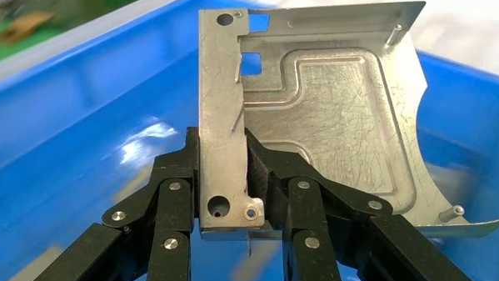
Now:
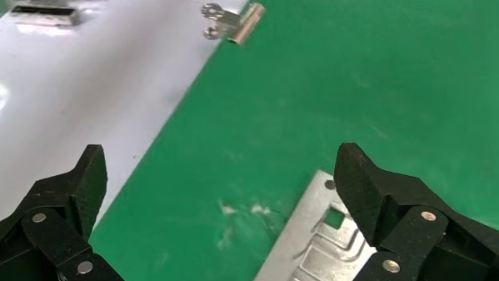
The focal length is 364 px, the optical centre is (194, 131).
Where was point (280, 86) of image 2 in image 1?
out of view
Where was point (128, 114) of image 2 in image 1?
out of view
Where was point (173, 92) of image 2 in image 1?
out of view
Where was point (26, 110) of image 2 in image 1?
out of view
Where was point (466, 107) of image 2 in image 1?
out of view
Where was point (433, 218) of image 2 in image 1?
on the gripper
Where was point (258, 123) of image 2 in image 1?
out of view
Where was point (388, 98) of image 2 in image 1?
out of view
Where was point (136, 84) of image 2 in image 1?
out of view
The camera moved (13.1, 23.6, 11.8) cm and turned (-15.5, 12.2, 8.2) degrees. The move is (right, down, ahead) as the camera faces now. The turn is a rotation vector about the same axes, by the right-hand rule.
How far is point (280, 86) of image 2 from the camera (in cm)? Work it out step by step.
Match in image 1: out of view, so can't triangulate
Depth by eye ~ 34.7 cm
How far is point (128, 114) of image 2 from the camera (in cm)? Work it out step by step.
Match in image 1: out of view, so can't triangulate
Depth by eye ~ 45.8 cm
